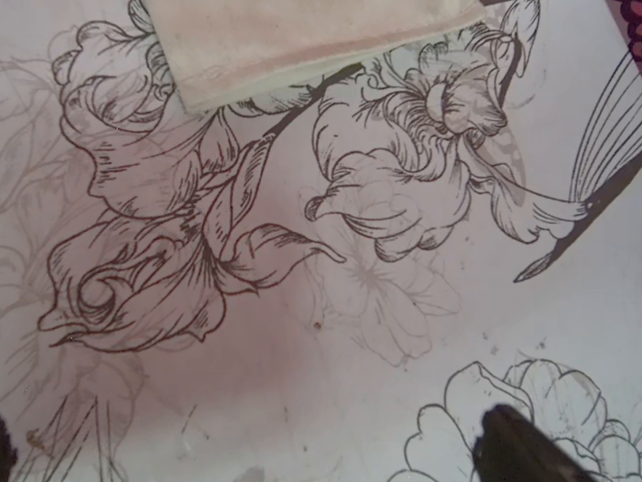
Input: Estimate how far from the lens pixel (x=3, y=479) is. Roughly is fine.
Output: 10 cm.
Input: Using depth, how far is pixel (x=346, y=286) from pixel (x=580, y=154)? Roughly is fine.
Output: 12 cm.
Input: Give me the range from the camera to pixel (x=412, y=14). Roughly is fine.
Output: 19 cm.
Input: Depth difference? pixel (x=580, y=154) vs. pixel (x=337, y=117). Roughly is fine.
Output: 4 cm.
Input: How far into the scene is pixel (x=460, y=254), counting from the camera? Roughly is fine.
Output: 19 cm.
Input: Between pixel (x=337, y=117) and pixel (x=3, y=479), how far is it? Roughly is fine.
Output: 14 cm.
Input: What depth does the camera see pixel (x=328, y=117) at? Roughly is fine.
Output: 18 cm.
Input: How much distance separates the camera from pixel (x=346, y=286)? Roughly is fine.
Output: 17 cm.
